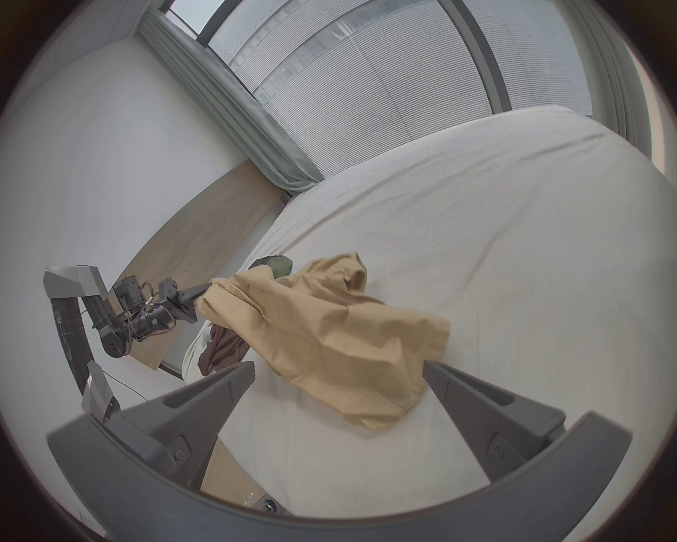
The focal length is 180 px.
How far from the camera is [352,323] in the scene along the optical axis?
20.0 cm

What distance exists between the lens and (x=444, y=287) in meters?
0.261

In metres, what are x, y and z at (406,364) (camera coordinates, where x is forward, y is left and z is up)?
(0.181, -0.074, -0.102)

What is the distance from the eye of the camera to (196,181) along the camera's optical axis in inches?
34.65

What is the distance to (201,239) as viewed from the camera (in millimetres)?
874

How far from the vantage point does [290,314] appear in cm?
22.8

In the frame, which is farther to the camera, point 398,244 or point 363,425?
point 398,244

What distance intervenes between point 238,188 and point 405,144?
3.601ft

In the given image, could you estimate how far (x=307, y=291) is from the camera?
0.241 meters

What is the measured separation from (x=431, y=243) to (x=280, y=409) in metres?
0.426

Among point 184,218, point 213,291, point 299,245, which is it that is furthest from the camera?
point 184,218

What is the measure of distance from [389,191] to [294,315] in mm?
524

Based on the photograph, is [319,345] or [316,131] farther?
[316,131]

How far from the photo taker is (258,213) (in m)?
1.182

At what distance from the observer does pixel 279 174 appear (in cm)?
120.8

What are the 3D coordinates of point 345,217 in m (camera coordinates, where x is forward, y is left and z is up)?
(0.622, -0.023, 0.190)

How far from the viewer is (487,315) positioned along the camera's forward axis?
196 mm

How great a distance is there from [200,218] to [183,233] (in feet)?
0.448

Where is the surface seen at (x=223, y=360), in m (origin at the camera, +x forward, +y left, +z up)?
(0.457, 0.343, -0.264)

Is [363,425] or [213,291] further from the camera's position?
[213,291]

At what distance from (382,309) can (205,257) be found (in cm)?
105.0

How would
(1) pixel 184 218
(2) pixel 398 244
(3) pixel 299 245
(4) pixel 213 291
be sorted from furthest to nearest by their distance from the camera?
(1) pixel 184 218
(3) pixel 299 245
(2) pixel 398 244
(4) pixel 213 291

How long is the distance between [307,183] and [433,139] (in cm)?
90.7
